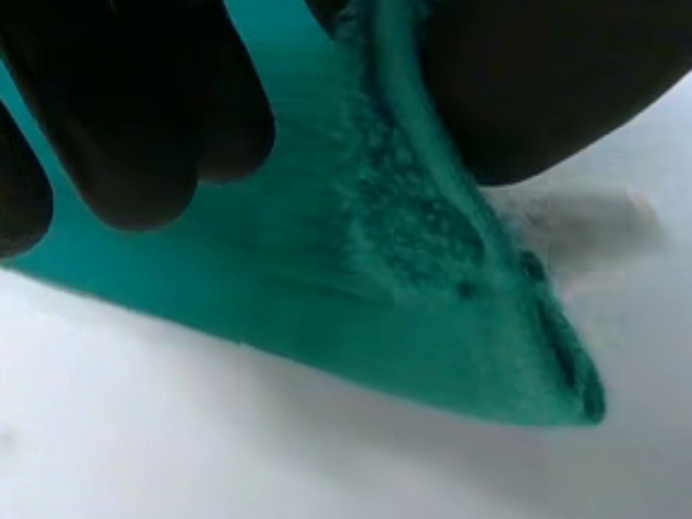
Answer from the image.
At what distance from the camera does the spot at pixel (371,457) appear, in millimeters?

212 mm

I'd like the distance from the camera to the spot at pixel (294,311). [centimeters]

22.8 cm

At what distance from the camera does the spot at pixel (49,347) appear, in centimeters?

25.6 cm

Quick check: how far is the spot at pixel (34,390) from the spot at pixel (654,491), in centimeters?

15.9 cm

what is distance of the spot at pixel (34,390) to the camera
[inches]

10.0 in

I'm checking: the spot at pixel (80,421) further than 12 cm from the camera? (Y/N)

Y

